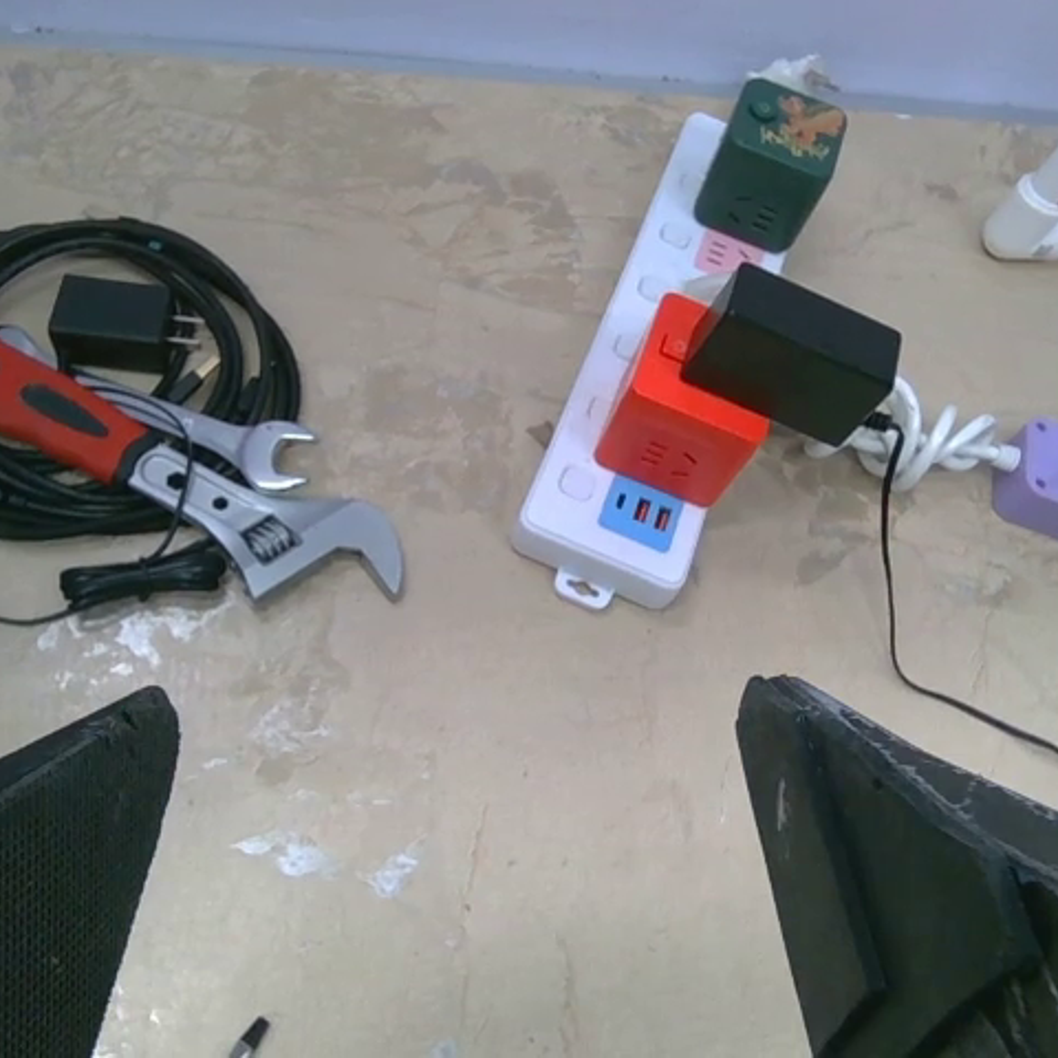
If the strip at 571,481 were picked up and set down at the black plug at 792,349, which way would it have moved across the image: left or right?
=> right
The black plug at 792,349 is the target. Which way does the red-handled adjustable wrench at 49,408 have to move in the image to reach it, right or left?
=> right
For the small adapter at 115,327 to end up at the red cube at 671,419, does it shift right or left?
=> right
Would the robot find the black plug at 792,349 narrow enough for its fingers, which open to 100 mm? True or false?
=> true
